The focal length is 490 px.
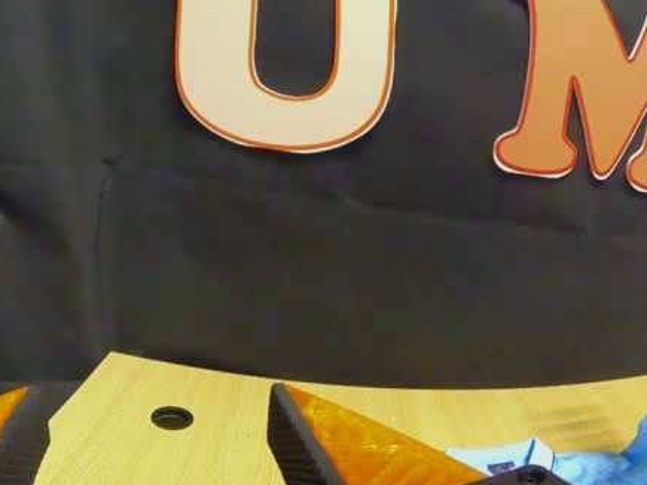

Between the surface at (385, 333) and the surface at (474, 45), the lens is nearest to the surface at (474, 45).
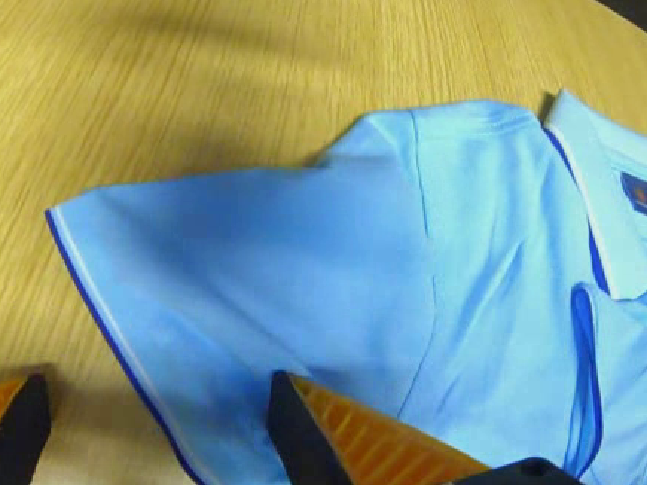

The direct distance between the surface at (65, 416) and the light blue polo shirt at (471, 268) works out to 166 millimetres.
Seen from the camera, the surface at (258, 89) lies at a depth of 199 millimetres.
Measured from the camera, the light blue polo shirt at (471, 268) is 195 millimetres away.
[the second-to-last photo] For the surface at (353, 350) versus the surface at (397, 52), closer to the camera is the surface at (397, 52).
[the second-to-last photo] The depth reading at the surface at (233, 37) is 574 millimetres.
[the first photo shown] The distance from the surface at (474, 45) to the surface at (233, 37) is 323 millimetres.
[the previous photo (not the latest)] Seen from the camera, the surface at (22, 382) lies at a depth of 577 millimetres.
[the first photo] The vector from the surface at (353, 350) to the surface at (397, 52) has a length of 476 millimetres.
